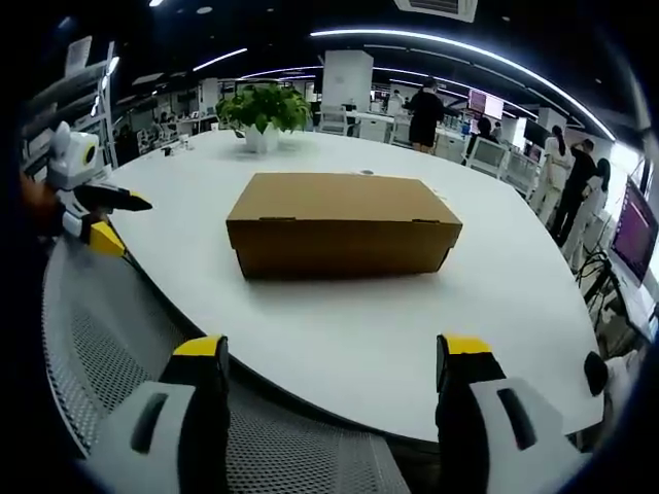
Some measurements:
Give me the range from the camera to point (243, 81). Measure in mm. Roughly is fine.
4932 millimeters

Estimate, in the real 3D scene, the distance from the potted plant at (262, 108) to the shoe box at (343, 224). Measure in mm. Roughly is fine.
677 millimeters

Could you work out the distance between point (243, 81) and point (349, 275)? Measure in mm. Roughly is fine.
7374 millimeters

